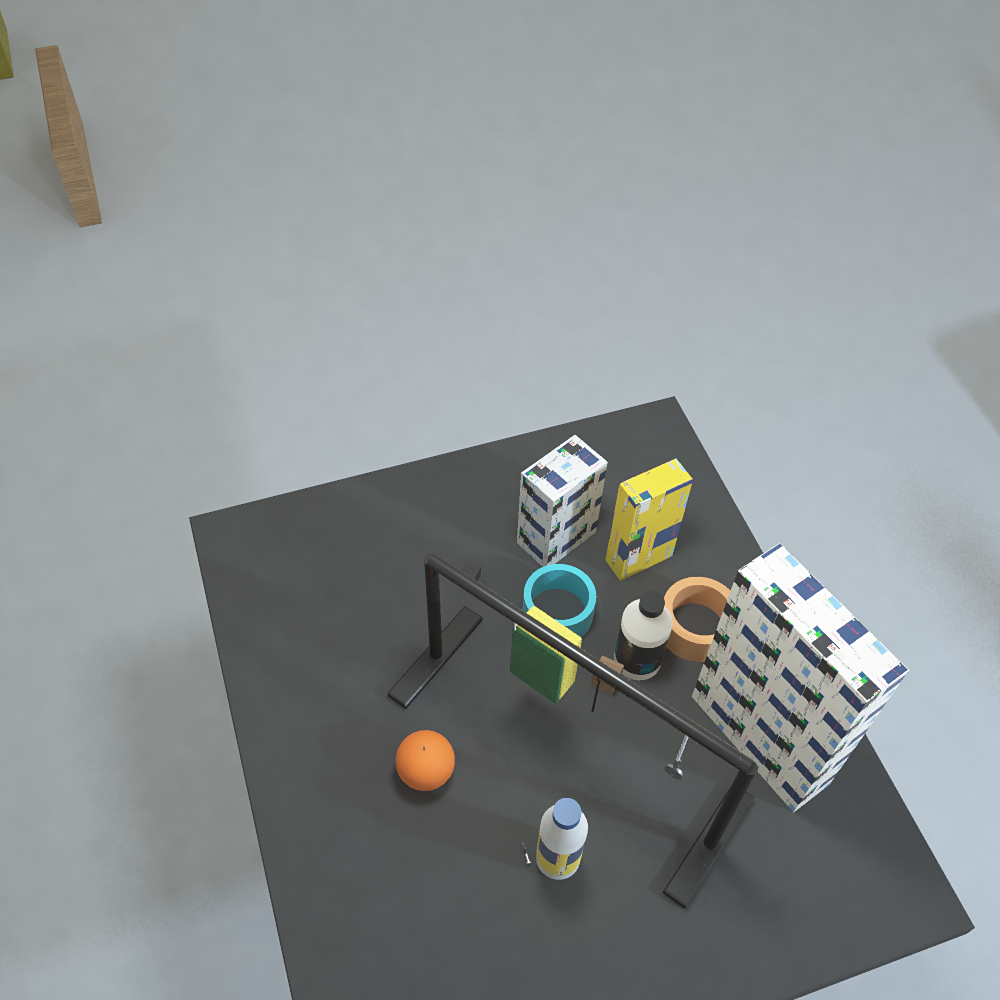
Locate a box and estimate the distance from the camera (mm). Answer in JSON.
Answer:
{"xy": [647, 518], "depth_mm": 1413}

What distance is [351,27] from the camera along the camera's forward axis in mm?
3552

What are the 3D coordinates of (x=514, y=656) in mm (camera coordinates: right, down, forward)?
(17, 181, 1282)

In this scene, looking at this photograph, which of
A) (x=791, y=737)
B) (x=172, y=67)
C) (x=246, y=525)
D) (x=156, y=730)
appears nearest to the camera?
(x=791, y=737)

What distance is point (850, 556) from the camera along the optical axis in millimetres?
2405

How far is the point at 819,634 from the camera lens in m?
1.126

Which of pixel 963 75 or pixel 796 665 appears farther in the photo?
pixel 963 75

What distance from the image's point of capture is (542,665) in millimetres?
1249

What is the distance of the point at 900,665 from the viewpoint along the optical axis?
3.633 feet

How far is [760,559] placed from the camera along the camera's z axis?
1.177 m

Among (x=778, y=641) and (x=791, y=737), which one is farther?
(x=791, y=737)

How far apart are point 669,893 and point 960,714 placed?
1.177 meters

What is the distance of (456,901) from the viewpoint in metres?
1.259

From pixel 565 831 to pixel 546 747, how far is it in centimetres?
19.8

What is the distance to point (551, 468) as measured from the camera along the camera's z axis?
1420 millimetres

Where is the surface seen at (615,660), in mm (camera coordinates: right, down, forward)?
(149, 208, 1434)

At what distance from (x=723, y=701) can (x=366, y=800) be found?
1.463 feet

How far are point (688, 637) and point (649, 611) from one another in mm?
118
